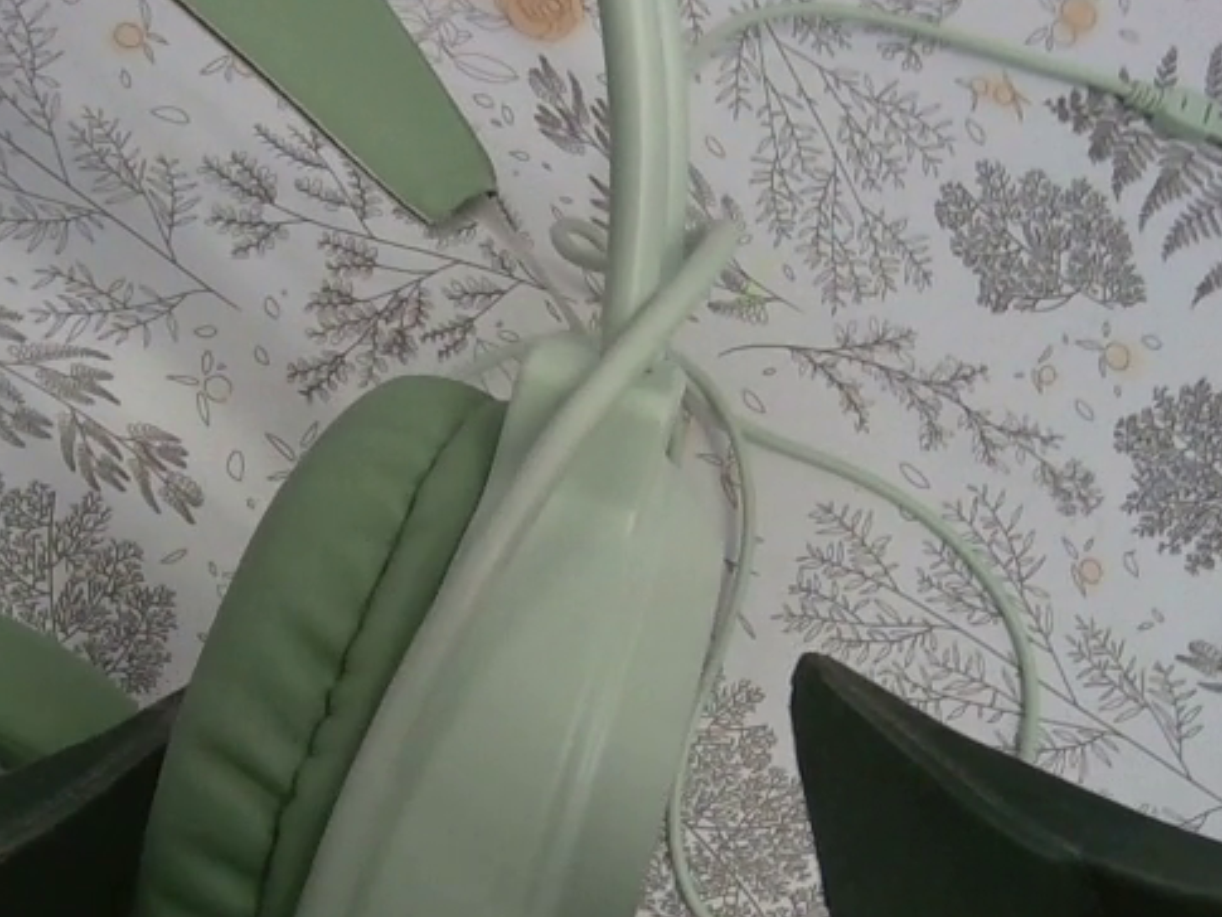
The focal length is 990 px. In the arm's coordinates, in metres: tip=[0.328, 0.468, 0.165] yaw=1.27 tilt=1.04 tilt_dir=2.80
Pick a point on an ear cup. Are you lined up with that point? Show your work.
Ear cup: pixel (341, 573)
Where the gripper would land, going straight down: (531, 679)
Error right in the image ≈ -0.022 m
Error up in the image ≈ 0.008 m
Image right, in the arm's axes = (cos(yaw), sin(yaw)) = (cos(1.27), sin(1.27)) = (0.296, 0.955)
Image up, in the arm's axes = (-sin(yaw), cos(yaw)) = (-0.955, 0.296)
Move = error right × image right + error up × image up = -0.022 × (0.296, 0.955) + 0.008 × (-0.955, 0.296) = (-0.014, -0.019) m
Goal = tip + move = (0.328, 0.468) + (-0.014, -0.019) = (0.314, 0.449) m
Distance to move = √((-0.014)² + (-0.019)²) = 0.024 m
Lined up (within 0.02 m)? 0.024 ≥ 0.02, so no
